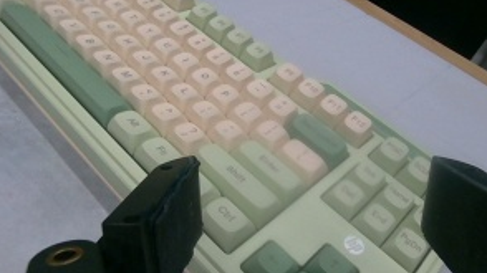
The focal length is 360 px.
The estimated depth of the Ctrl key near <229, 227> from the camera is 156 mm.
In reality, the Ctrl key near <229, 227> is 23 mm wide.
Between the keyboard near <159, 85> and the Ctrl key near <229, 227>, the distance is 103 mm.
